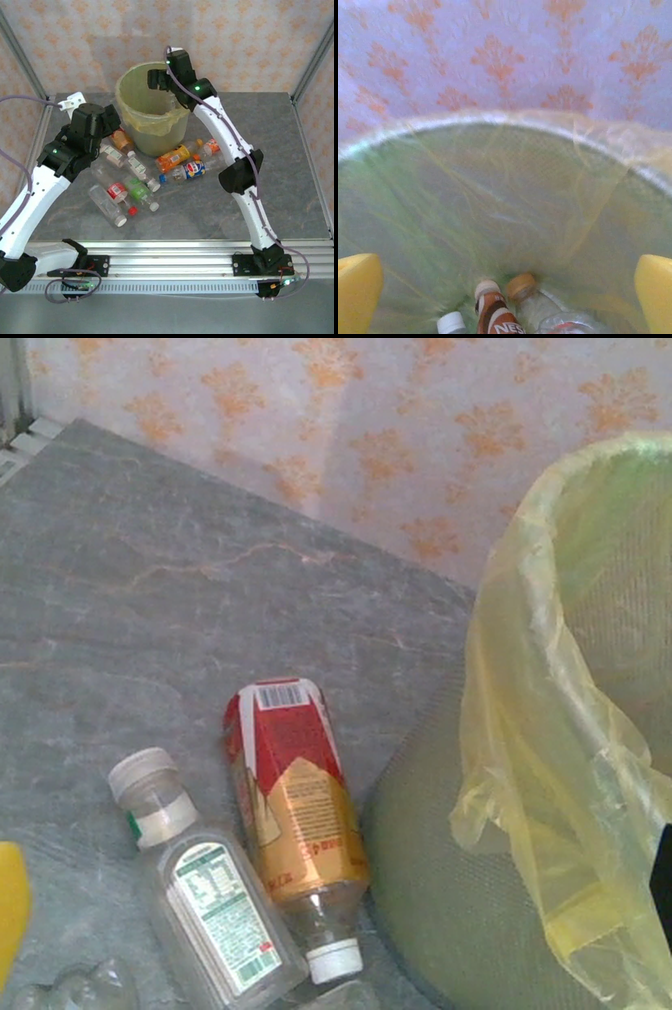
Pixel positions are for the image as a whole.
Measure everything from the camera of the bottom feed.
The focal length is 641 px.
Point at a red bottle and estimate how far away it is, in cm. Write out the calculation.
Location: (297, 801)
Edge pixels: (264, 681), (338, 977)
Apparent size = √((338 − 264)² + (977 − 681)²) = 305 px
Actual size ≈ 18.0 cm
Distance from the camera = focal length × actual size ÷ apparent size = 641 × 18.0 ÷ 305 = 37.8 cm
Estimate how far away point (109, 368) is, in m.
0.574
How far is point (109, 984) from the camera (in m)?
0.328
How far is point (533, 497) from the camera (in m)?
0.252
